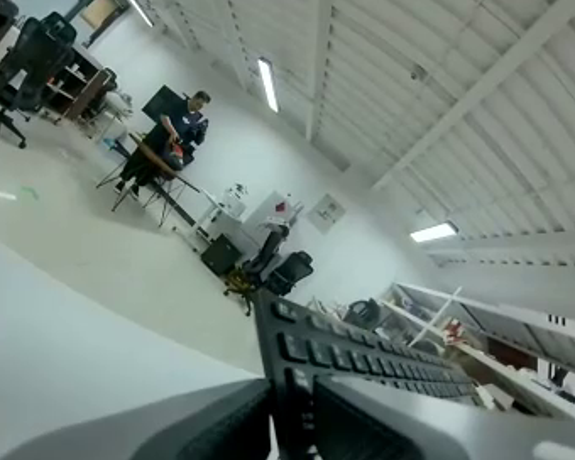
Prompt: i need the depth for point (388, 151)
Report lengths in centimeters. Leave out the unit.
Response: 338.3

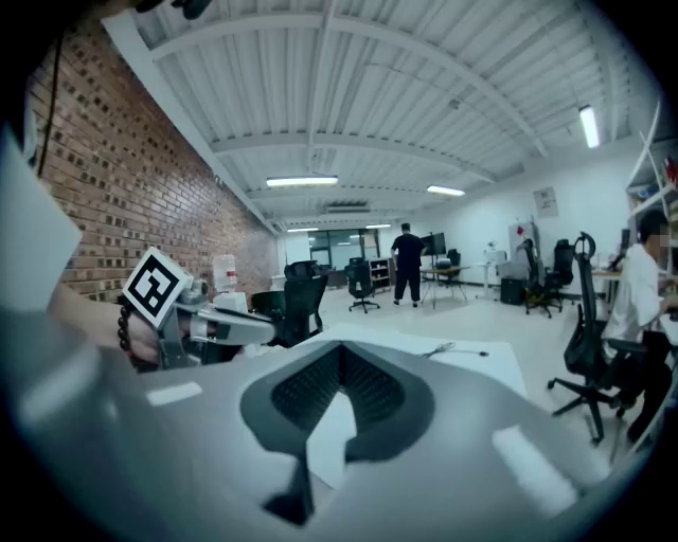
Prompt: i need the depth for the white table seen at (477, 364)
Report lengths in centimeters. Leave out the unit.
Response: 34.2

